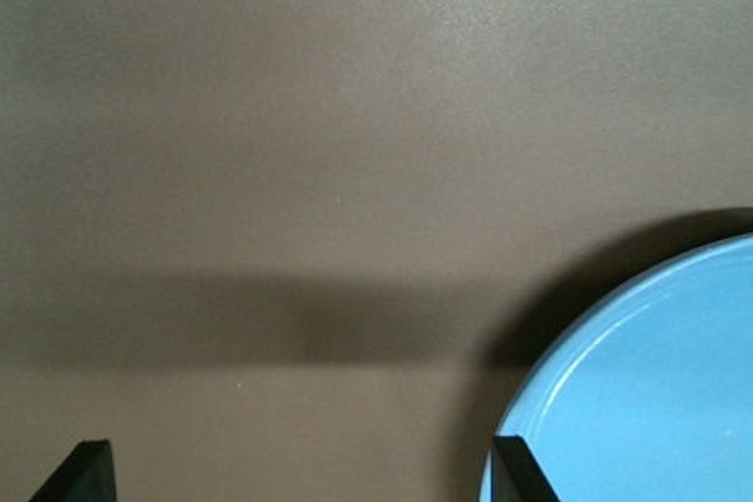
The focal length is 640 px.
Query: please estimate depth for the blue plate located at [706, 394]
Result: 9.0 inches
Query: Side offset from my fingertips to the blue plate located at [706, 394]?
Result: Right: 5.6 inches
